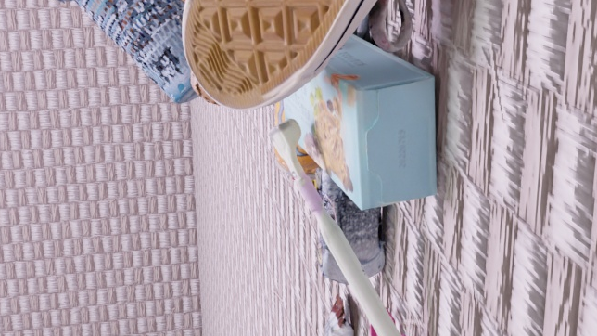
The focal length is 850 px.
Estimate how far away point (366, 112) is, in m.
0.53
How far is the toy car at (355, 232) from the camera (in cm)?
61.0
